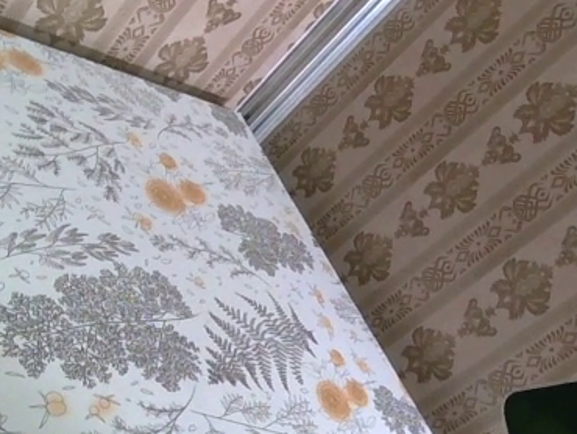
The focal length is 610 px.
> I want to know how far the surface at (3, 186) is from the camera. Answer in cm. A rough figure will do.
Estimated at 45cm.
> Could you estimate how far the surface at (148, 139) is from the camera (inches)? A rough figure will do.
The surface at (148, 139) sits about 24in away.
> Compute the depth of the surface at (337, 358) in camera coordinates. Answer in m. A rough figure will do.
Approximately 0.59m.
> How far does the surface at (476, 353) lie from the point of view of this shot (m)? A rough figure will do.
0.65m or so.
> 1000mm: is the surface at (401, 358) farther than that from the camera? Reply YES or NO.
NO
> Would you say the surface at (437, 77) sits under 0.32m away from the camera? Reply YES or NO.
NO
